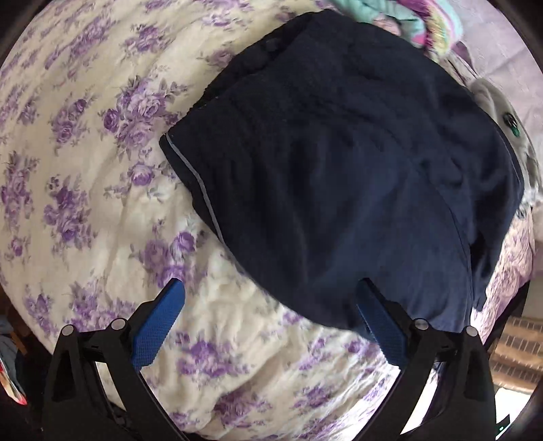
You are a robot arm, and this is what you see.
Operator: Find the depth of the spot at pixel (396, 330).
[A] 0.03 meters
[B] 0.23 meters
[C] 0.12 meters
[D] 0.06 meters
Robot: D
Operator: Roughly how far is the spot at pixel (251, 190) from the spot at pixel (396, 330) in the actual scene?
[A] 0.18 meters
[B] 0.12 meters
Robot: B
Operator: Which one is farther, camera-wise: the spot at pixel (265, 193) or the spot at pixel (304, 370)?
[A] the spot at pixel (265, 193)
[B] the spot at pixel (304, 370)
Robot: B
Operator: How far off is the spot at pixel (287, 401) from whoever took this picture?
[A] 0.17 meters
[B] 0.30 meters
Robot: A
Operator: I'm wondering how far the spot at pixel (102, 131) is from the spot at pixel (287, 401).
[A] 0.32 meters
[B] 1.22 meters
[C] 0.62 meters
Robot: A
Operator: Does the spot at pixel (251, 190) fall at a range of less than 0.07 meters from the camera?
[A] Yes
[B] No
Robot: B
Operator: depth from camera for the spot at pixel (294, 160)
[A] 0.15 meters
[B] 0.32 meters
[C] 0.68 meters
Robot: A
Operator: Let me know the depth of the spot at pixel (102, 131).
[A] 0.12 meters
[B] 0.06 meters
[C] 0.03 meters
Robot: A
